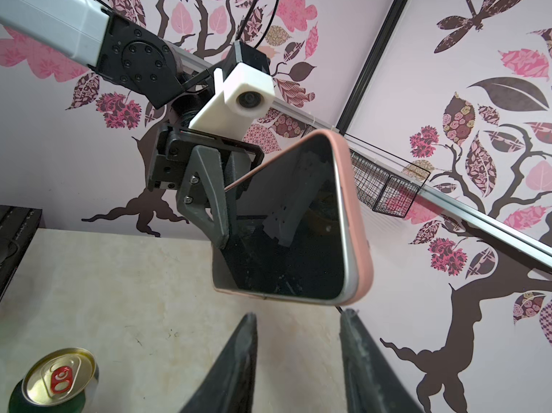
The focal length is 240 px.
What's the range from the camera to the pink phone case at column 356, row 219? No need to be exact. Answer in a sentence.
The pink phone case at column 356, row 219 appears at a camera distance of 0.10 meters.
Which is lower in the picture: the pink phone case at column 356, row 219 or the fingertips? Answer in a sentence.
In the picture, the fingertips appear lower than the pink phone case at column 356, row 219.
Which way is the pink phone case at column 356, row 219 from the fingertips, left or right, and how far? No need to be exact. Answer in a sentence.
Measured left/right from the fingertips, the pink phone case at column 356, row 219 sits 0.02 meters right.
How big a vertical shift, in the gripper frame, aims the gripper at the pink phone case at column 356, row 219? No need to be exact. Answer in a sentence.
Looking through the wrist camera, the vertical separation between the gripper's forward line and the pink phone case at column 356, row 219 is 0.03 meters up.
